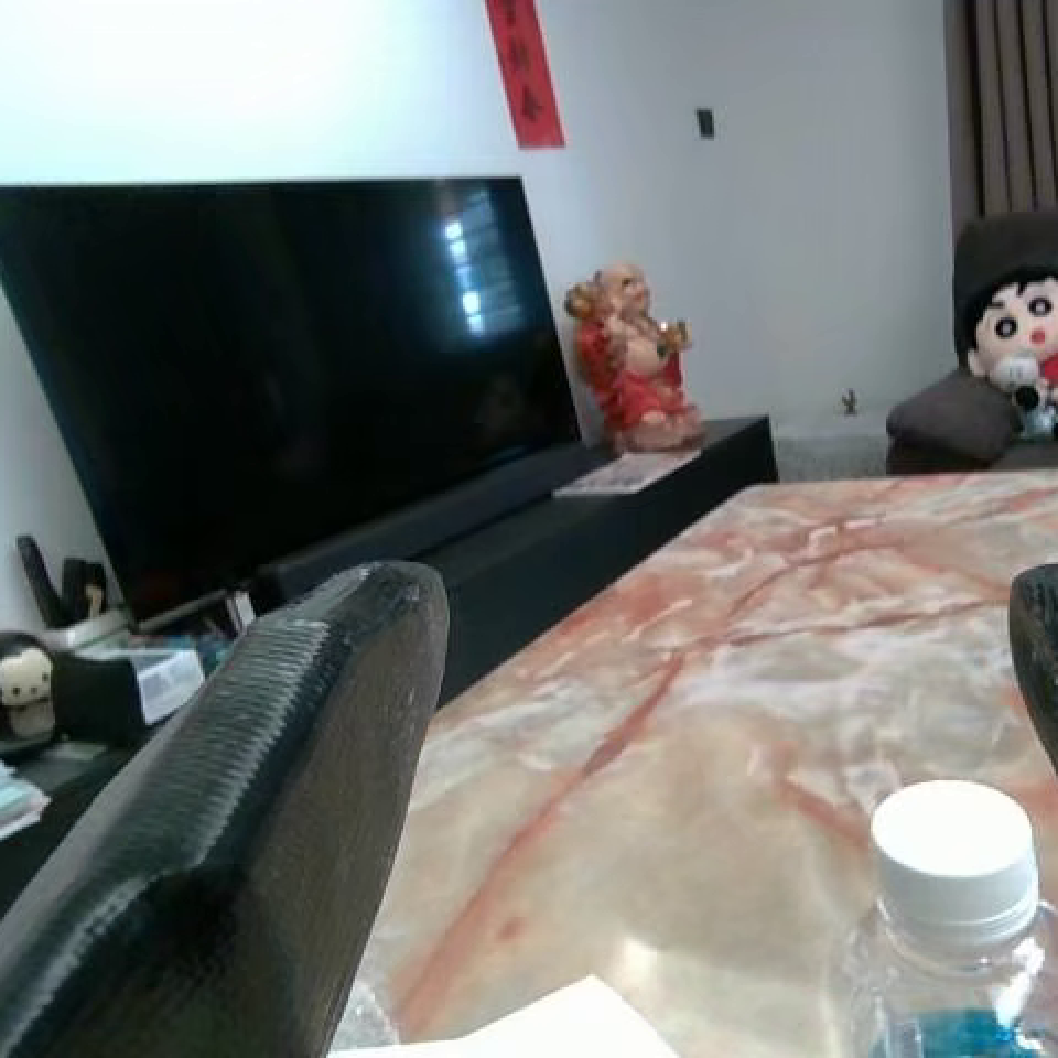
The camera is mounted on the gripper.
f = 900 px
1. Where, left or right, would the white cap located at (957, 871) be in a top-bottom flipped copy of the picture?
right
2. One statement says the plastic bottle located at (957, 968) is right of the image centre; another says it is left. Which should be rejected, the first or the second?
the second
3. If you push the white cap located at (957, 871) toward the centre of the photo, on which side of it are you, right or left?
right
